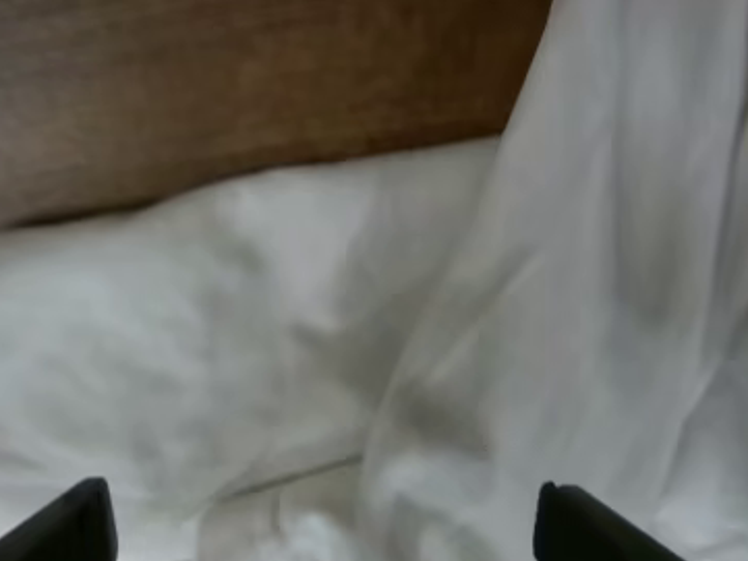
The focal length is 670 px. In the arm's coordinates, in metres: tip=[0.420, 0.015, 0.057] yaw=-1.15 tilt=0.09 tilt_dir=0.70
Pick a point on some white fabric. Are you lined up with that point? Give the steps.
White fabric: at (353, 344)
Spot straight below the gripper: (347, 324)
Offset right in the picture ≈ 0.001 m
Offset up in the picture ≈ -0.005 m
Picture right, in the arm's axes = (cos(yaw), sin(yaw)) = (cos(-1.15), sin(-1.15)) = (0.408, -0.913)
Picture up, in the arm's axes = (-sin(yaw), cos(yaw)) = (0.913, 0.408)
Move = offset right × picture right + offset up × picture up = 0.001 × (0.408, -0.913) + (-0.005) × (0.913, 0.408) = (-0.004, -0.003) m
Goal = tip + move = (0.420, 0.015) + (-0.004, -0.003) = (0.416, 0.012) m
Distance to move = √((-0.004)² + (-0.003)²) = 0.005 m
Lined up (within 0.02 m)? 0.005 < 0.02, so yes
